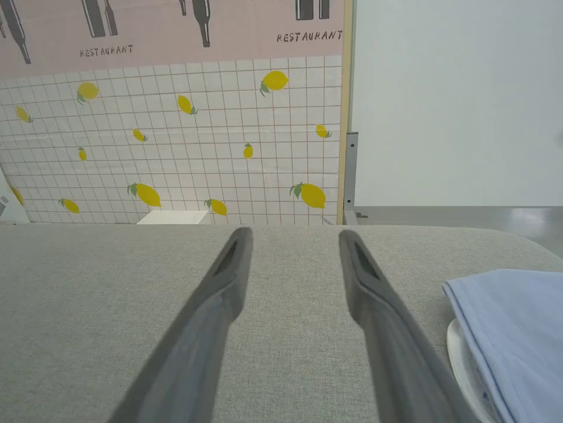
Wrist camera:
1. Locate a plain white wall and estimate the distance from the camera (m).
(497, 100), 0.90 metres
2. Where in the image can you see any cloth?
(293, 235)
